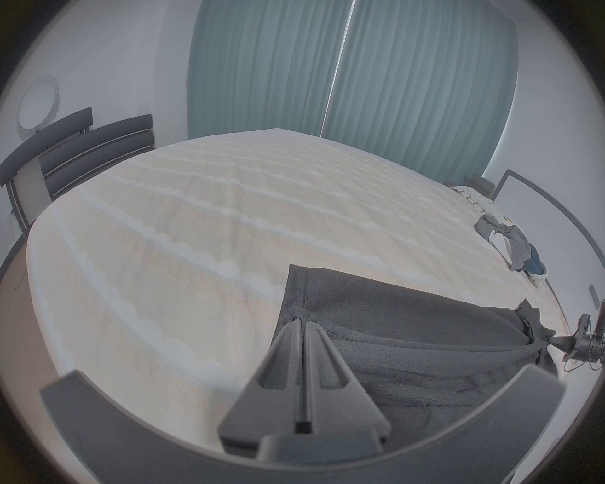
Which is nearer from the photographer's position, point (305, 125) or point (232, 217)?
point (232, 217)

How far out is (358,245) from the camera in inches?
7.82

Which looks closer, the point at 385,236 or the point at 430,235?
the point at 385,236

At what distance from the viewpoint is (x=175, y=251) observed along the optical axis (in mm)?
133

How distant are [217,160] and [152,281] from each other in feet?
1.064

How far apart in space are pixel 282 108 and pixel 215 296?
1718 mm

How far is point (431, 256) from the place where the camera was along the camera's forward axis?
21.8 centimetres

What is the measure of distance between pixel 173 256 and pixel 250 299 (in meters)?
0.086

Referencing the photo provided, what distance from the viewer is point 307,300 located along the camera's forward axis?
0.124 meters

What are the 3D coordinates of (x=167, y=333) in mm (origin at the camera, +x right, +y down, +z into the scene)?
(-92, 63, 83)

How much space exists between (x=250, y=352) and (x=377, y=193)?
390 mm

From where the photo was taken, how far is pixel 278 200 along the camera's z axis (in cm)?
24.0

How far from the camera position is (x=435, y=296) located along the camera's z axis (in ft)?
0.465

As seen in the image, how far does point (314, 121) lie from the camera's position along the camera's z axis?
50.30 inches

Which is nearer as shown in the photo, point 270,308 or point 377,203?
point 270,308

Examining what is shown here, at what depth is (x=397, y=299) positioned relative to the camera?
0.136m

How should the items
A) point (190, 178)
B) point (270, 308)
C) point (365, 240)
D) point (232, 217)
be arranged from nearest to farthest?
point (270, 308), point (232, 217), point (365, 240), point (190, 178)

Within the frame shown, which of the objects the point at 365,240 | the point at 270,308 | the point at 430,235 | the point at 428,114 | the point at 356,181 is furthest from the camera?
the point at 428,114

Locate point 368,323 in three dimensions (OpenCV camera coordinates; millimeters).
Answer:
(55, 67, 121)

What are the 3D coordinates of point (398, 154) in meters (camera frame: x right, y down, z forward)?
(0.887, -0.807, 1.258)

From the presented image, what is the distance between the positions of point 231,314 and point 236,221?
4.41 inches

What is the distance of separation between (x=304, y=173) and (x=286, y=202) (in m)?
0.155

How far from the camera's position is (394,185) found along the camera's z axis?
47.2cm
